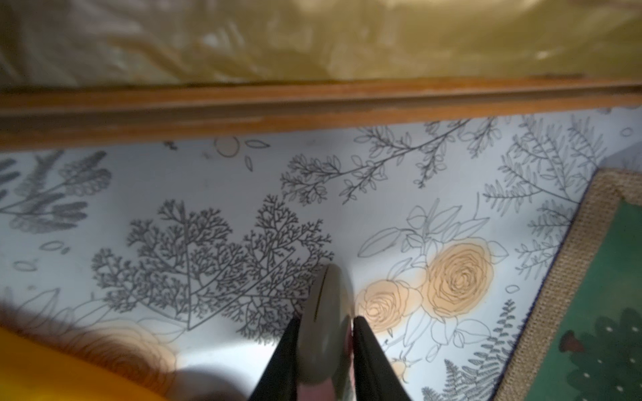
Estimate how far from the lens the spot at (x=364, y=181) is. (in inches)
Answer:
Roughly 3.5 inches
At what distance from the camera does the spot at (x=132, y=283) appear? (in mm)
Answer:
Roughly 78 millimeters
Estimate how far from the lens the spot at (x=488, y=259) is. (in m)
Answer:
Roughly 0.111 meters
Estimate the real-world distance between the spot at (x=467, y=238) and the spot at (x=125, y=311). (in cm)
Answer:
Roughly 14.1 centimeters
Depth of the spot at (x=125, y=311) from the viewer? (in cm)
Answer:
Roughly 8.0 centimeters
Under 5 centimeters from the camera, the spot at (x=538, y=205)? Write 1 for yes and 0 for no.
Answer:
0
